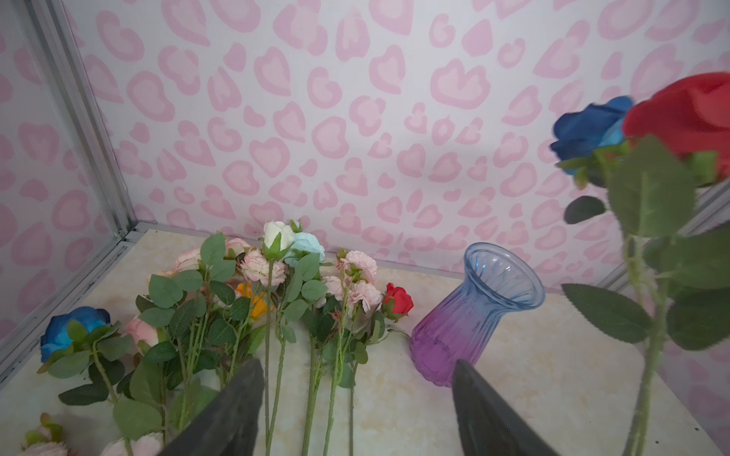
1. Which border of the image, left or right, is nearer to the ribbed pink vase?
Right
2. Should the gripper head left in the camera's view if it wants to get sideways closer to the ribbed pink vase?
No
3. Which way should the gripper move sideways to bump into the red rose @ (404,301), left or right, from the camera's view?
Right
